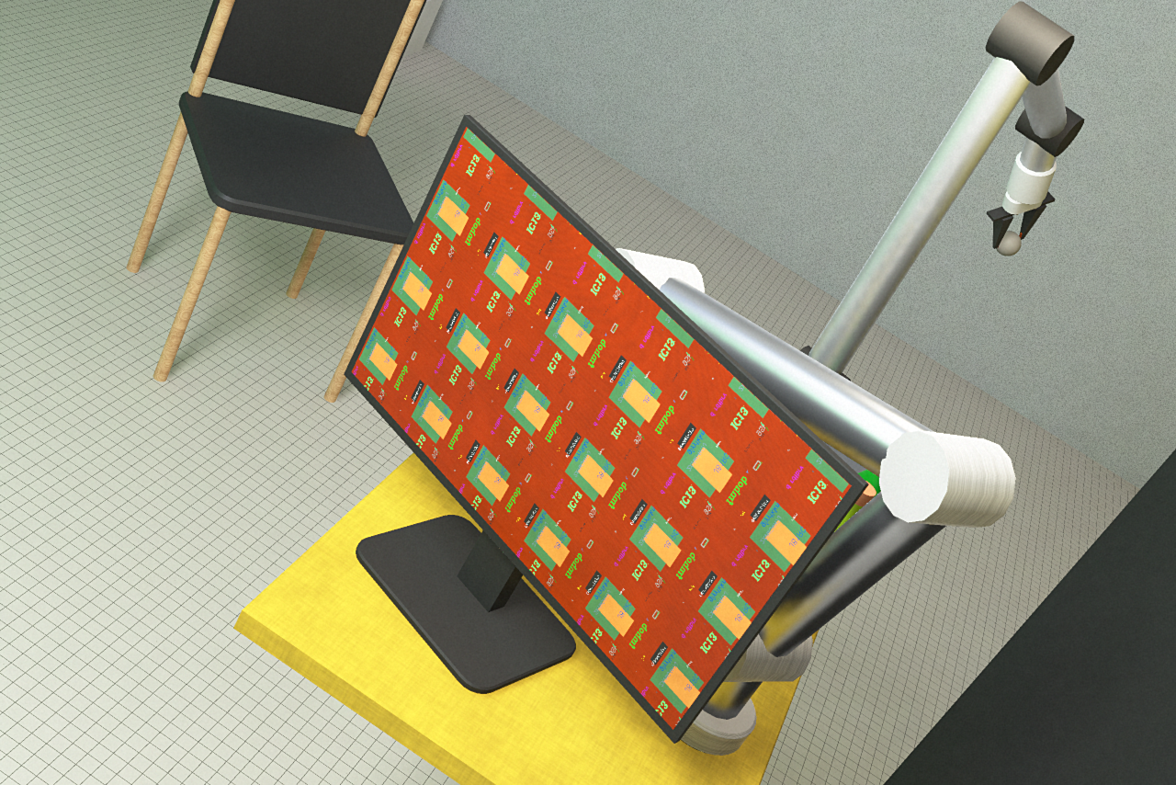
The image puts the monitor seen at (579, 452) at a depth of 1.38 m.
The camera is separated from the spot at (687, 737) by 1.49 m.
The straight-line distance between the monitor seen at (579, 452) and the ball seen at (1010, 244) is 1.10 m.
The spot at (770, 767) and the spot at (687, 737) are 1.44 m apart.
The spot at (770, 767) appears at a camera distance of 2.86 m.
